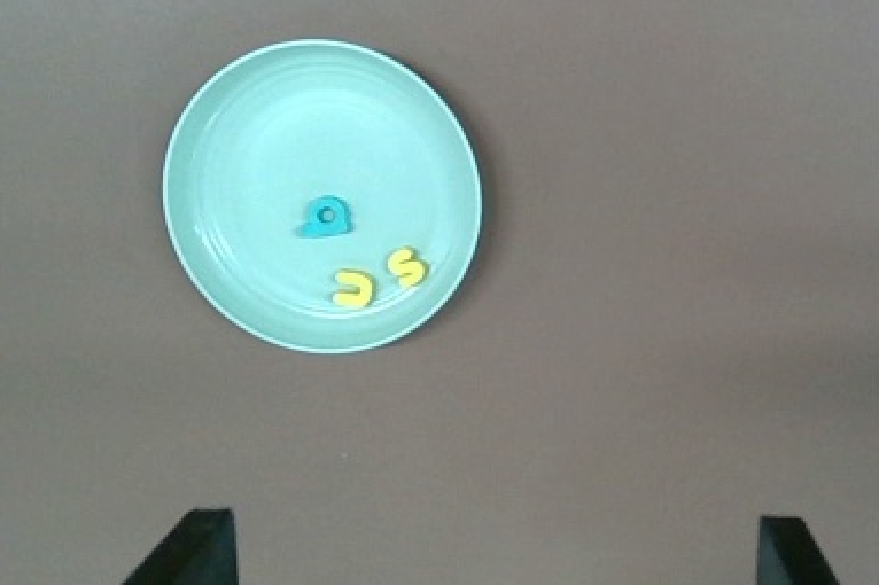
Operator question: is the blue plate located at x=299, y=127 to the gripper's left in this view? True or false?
true
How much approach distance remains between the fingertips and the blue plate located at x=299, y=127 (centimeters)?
41.1 cm
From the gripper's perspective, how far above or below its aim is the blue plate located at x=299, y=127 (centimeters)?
6.7 cm up
